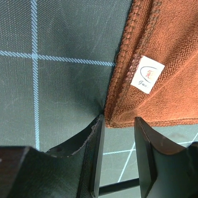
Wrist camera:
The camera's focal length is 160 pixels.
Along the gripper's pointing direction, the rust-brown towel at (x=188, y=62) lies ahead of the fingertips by 27 mm.
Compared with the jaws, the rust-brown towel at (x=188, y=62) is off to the right.
